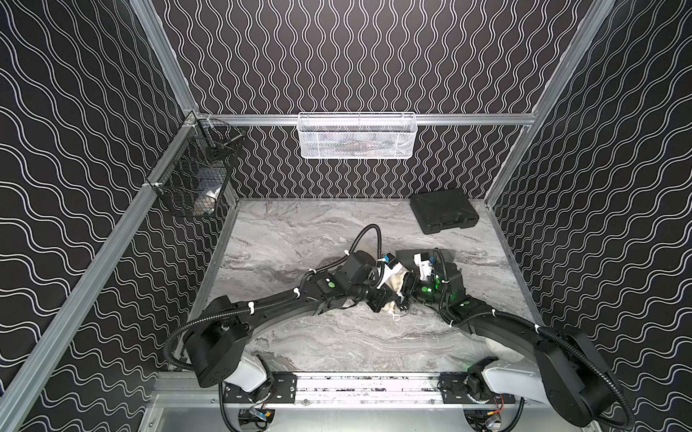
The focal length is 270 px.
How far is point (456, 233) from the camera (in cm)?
111.7
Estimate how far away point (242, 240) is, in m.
1.088
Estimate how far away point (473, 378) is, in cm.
67.0
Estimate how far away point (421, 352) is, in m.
0.826
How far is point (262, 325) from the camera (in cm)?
46.8
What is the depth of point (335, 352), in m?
0.827
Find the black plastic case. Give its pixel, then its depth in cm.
(437, 210), 111.9 cm
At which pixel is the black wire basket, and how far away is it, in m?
(205, 145), 0.979 m
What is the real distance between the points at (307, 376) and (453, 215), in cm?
80.3
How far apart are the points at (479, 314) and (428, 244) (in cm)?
49.1
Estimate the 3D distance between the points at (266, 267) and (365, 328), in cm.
43.0
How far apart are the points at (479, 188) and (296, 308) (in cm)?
104.3
